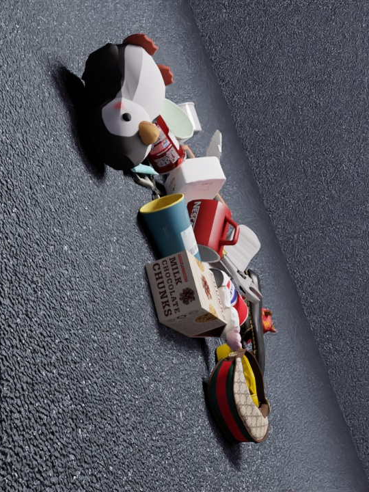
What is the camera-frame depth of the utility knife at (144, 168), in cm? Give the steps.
Edges: (130, 170), (158, 173)
True size across the view ~ 5.0 cm
Size in pixels = sqrt((158 - 130)**2 + (173 - 170)**2) = 28 px
Focal length ~ 630 px
Depth = focal length * true size / size in pixels = 630 * 5.0 / 28 = 112.5 cm
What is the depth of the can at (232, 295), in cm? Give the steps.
Edges: (211, 267), (244, 322)
True size across the view ~ 12.6 cm
Size in pixels = sqrt((244 - 211)**2 + (322 - 267)**2) = 64 px
Depth = focal length * true size / size in pixels = 630 * 12.6 / 64 = 124.0 cm
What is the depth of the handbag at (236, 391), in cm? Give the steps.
Edges: (231, 351), (250, 442)
True size across the view ~ 15.8 cm
Size in pixels = sqrt((250 - 231)**2 + (442 - 351)**2) = 93 px
Depth = focal length * true size / size in pixels = 630 * 15.8 / 93 = 107.0 cm
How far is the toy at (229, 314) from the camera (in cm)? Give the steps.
Edges: (227, 287), (233, 351)
True size across the view ~ 11.5 cm
Size in pixels = sqrt((233 - 227)**2 + (351 - 287)**2) = 64 px
Depth = focal length * true size / size in pixels = 630 * 11.5 / 64 = 113.2 cm
